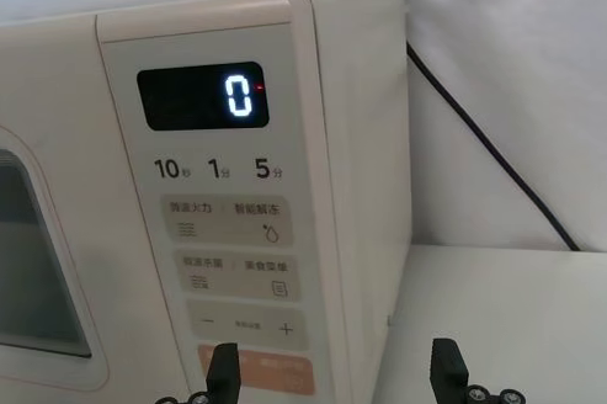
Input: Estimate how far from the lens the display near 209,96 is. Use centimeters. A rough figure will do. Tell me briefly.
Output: From the lens, the display near 209,96 is about 18 cm away.
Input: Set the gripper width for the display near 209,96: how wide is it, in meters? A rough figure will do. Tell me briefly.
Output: The estimated width of the display near 209,96 is 0.02 m.
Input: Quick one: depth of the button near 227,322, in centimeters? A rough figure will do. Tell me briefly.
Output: In camera coordinates, the button near 227,322 has a depth of 22 cm.
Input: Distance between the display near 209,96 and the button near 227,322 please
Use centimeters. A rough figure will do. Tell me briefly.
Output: From the display near 209,96 to the button near 227,322 it is 10 cm.
